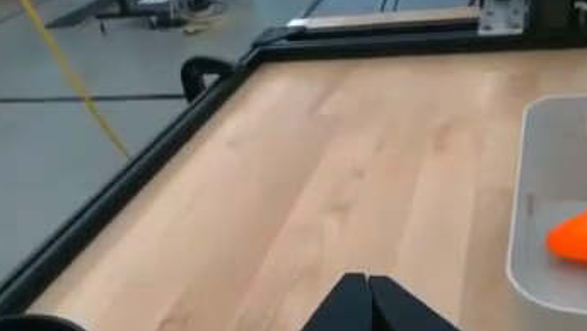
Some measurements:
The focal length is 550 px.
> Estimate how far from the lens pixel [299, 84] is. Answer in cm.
Pixel [299, 84] sits about 66.9 cm away.
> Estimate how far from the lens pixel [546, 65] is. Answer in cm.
Pixel [546, 65] sits about 58.4 cm away.
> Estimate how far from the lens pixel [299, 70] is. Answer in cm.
Pixel [299, 70] sits about 70.8 cm away.
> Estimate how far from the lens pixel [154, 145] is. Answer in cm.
Pixel [154, 145] sits about 56.6 cm away.
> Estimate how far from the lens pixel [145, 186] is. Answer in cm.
Pixel [145, 186] sits about 52.5 cm away.
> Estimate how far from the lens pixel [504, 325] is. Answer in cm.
Pixel [504, 325] sits about 30.2 cm away.
